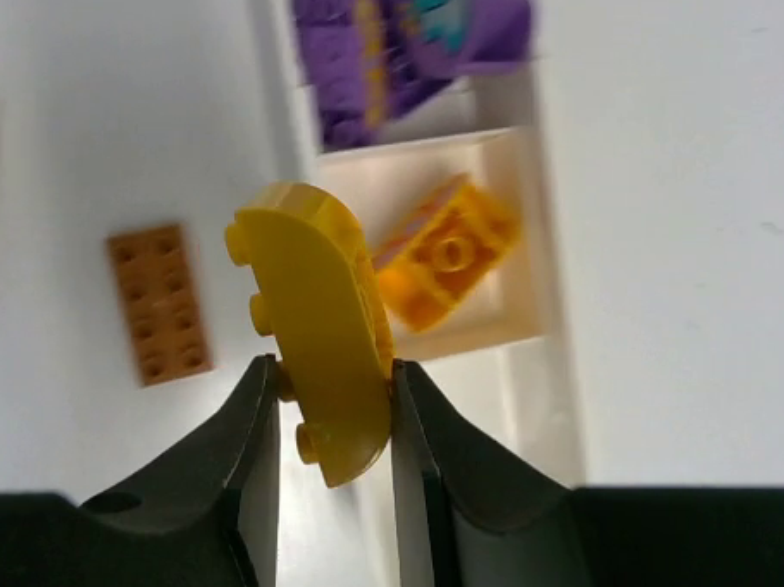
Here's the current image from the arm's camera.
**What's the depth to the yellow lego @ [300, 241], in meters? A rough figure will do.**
0.13 m

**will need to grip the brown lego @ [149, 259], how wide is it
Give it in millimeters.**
29 mm

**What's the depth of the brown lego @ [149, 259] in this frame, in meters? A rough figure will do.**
0.28 m

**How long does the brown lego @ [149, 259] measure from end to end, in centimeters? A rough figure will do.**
6 cm

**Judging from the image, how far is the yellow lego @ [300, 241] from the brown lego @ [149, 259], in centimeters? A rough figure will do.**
16 cm

